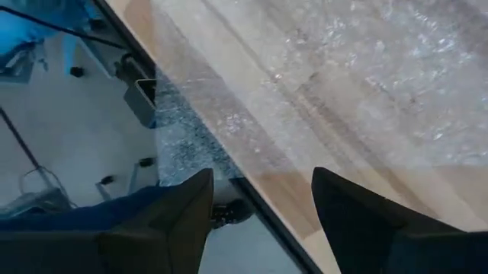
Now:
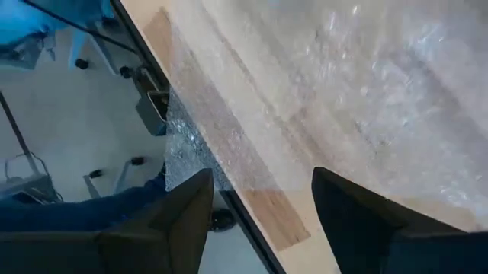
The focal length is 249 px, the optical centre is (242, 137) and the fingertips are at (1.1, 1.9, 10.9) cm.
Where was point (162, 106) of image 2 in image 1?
[152, 92]
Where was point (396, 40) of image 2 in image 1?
out of view
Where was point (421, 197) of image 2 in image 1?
[462, 162]
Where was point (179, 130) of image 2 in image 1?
[170, 116]
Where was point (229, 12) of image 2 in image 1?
out of view
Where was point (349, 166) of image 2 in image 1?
[373, 133]
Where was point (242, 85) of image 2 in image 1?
[238, 57]
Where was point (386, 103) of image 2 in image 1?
[408, 57]
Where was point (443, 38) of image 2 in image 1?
out of view
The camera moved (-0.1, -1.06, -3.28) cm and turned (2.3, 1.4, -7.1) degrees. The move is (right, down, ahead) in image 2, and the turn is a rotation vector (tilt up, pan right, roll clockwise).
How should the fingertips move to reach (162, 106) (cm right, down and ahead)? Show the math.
In image 1: (152, 92)
Lens distortion: small
Corrected for the turn = (152, 92) rotated by (-2.3, -1.4, 7.1) degrees = (151, 91)
Parallax in y = 91 - 106 = -15 px
Pixels from centre = 91 - 137 = -46 px
Depth = (focal length * move down - pixels from centre * move ahead) / parallax = (249 * (-1.06) - (-46) * (-3.28)) / (-15) = (-263.94 - 150.88) / (-15) = -414.82 / (-15) = 27.7 cm
Right of the camera ~ -8.9 cm
Down from the camera ~ -3.6 cm
Offset = (right, down, depth) - fingertips = (-8.9, -3.6, 27.7) - (1.1, 1.9, 10.9) = (-10.0, -5.5, 16.8) cm
Is that point where the fingertips would close? no
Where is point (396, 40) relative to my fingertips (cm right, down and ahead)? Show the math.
In image 1: out of view, so can't triangulate
Estimated depth ~ 21.8 cm
Right of the camera ~ 13.6 cm
Down from the camera ~ -8.7 cm
Offset = (right, down, depth) - fingertips = (13.6, -8.7, 21.8) - (1.1, 1.9, 10.9) = (12.5, -10.6, 10.9) cm
Is that point where the fingertips would close? no
